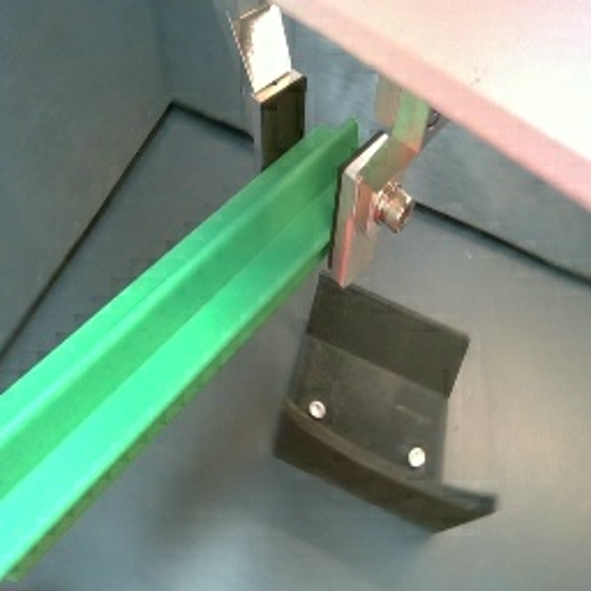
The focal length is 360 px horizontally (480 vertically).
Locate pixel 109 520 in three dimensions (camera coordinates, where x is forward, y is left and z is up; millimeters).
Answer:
(233, 116, -109)

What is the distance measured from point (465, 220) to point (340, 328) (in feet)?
0.563

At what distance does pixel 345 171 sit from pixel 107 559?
22.9 centimetres

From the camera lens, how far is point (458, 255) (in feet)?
1.159

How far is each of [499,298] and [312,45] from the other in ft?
0.849

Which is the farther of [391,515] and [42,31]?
[42,31]

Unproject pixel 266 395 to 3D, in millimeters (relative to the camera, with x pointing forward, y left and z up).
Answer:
(277, 17, -56)

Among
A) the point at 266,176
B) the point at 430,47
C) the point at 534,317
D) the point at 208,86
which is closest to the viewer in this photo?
the point at 430,47

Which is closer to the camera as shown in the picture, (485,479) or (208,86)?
(485,479)

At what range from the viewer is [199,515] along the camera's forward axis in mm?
239

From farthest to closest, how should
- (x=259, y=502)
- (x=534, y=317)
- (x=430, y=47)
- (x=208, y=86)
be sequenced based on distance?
(x=208, y=86) > (x=534, y=317) > (x=259, y=502) > (x=430, y=47)

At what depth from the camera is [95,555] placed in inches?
8.83

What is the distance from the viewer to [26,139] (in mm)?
282

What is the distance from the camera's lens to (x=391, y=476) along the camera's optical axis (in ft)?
0.677

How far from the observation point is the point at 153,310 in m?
0.114

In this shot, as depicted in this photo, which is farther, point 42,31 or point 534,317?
point 534,317

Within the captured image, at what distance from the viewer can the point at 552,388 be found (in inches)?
11.94

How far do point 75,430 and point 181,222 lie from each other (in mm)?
244

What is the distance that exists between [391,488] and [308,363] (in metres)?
0.094

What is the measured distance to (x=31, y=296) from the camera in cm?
27.9

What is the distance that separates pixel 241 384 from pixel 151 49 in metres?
0.284

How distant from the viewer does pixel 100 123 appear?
0.328 metres

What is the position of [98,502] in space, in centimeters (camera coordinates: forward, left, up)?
(24.1, 12.8, -10.3)
